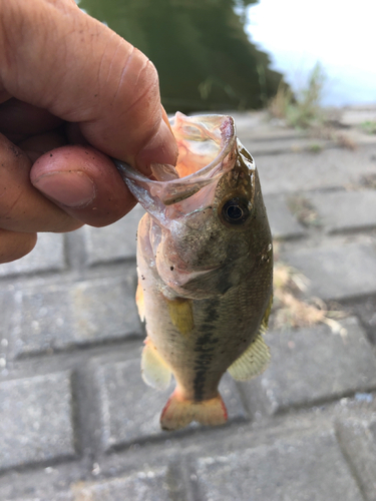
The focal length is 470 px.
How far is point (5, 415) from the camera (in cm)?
55.0
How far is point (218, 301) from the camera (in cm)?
38.7
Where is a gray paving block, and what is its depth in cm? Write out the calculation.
Position in the image: (142, 403)
Opposite edges: (101, 405), (241, 401)
Span in the image = √((241 − 101)² + (405 − 401)²) = 140 px
True span ≈ 17.0 cm
Distance from the camera = focal length × true span / span in the image = 470 × 17.0 / 140 = 57.1 cm
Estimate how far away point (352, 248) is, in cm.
79.9
